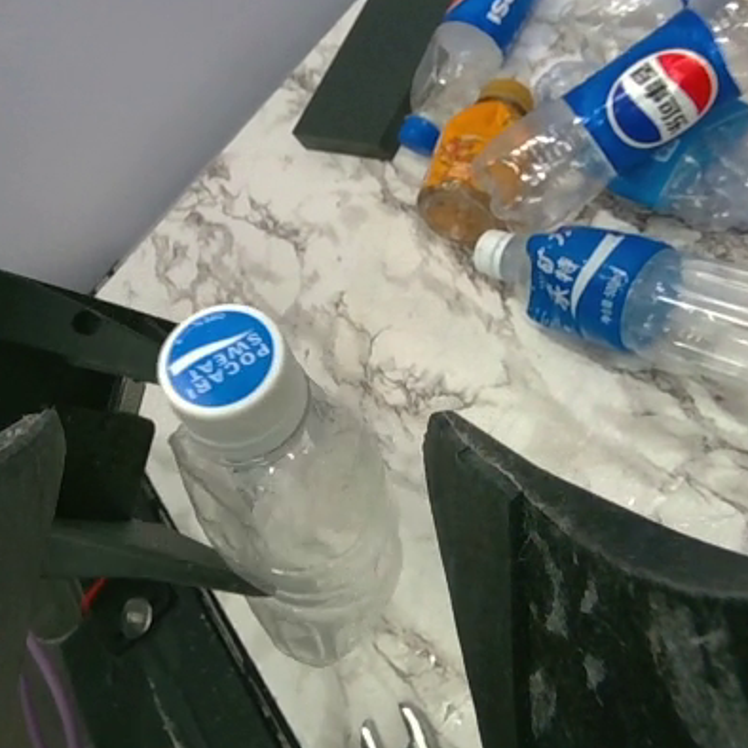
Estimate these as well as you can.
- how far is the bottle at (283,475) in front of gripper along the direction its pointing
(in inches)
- 0.3 inches
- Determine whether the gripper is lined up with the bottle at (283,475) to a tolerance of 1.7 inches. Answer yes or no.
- yes
